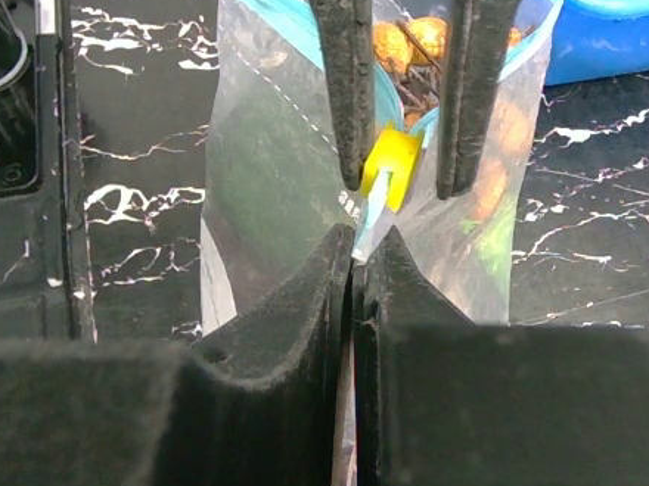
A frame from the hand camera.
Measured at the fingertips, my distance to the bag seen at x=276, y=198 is 0.049 metres.
